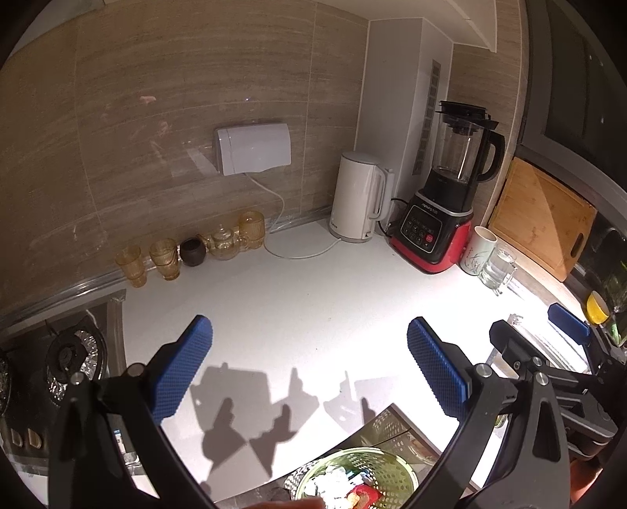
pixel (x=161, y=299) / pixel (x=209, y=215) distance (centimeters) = 26
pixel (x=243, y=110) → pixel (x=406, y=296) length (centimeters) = 61
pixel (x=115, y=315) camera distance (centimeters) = 42
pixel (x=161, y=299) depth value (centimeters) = 49
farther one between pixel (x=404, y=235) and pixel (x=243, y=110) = pixel (x=404, y=235)
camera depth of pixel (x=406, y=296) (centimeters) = 57
